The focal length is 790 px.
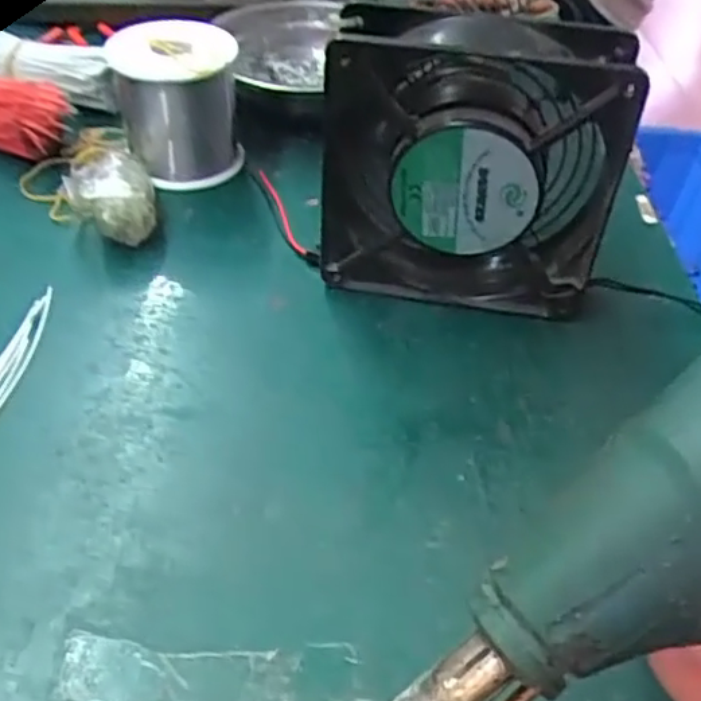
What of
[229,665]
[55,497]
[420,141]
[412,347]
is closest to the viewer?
[229,665]

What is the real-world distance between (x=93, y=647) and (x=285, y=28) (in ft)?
1.408

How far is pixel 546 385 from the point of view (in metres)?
0.333

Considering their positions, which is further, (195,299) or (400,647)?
(195,299)

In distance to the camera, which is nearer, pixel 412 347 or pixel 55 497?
pixel 55 497

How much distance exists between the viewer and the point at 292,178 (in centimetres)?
44.1

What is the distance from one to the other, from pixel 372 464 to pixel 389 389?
4.0 cm

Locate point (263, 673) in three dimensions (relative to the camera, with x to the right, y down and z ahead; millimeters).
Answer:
(-26, 97, 238)

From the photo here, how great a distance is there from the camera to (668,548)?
0.486 feet

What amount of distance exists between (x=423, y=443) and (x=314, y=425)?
0.141ft

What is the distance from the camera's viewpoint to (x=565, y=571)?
0.511ft

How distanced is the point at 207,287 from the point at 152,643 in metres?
0.172

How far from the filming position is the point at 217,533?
0.273m

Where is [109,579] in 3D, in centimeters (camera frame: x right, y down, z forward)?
(-7.8, 7.4, 25.7)

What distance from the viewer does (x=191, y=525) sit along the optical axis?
274 millimetres

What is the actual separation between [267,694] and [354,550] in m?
0.056

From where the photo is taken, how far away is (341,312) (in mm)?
362

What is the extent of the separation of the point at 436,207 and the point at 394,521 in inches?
5.23

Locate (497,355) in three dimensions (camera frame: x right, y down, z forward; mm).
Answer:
(64, 2, 347)

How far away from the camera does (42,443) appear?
11.55 inches

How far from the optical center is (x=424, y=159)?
316mm

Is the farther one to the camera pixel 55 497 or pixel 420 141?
pixel 420 141

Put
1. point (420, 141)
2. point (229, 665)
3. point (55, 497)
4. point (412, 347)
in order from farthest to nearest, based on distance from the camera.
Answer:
point (412, 347)
point (420, 141)
point (55, 497)
point (229, 665)
